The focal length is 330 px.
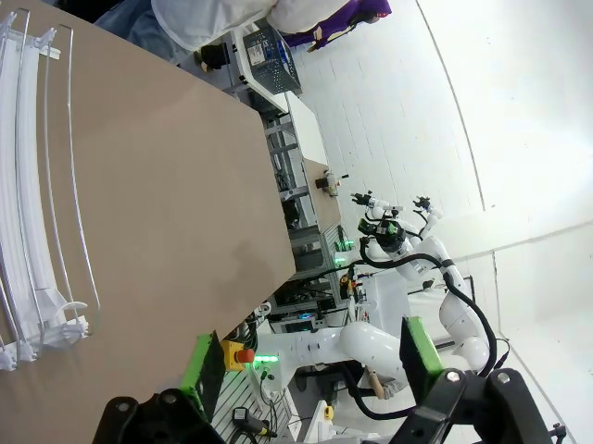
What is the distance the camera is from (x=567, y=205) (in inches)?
142.32

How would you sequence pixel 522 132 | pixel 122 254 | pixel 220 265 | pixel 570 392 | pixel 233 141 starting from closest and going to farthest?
pixel 122 254
pixel 220 265
pixel 233 141
pixel 570 392
pixel 522 132

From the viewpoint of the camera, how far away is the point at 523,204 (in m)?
3.905

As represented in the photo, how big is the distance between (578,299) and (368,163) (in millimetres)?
3753

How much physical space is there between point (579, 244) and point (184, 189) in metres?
5.066

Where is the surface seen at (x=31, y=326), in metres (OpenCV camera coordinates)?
(-0.282, 0.090, 0.257)

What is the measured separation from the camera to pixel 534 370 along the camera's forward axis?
297.0 centimetres

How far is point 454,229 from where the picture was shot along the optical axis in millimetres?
4304

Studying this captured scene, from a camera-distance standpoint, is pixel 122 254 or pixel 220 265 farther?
pixel 220 265

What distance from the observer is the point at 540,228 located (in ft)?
12.563

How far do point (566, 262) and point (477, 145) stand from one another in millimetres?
2111

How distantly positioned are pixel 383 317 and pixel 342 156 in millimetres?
2737

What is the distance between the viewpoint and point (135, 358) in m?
0.408

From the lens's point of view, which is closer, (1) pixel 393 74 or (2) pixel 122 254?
(2) pixel 122 254

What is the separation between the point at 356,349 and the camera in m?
0.890

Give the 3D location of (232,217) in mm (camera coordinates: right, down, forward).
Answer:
(-173, -54, 802)

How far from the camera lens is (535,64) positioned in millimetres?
3524
